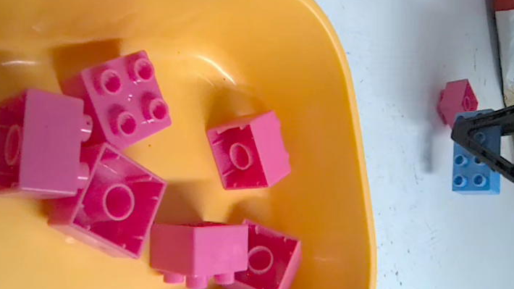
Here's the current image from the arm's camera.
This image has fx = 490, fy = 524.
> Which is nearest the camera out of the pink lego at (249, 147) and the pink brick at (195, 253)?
The pink brick.
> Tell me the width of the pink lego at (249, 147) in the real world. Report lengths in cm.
3.7 cm.
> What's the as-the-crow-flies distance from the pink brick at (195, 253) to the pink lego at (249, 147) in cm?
6.0 cm.
